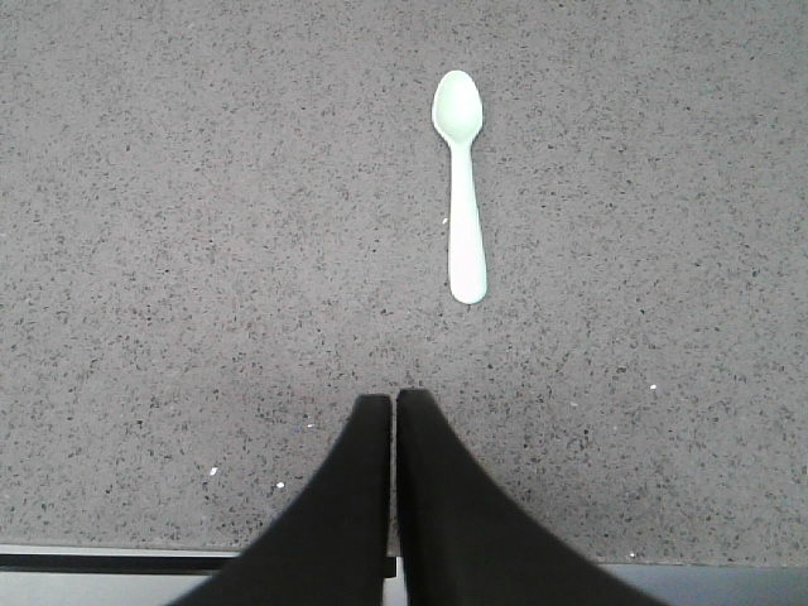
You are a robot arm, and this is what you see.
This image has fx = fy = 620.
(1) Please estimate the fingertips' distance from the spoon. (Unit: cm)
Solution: 31.4 centimetres.
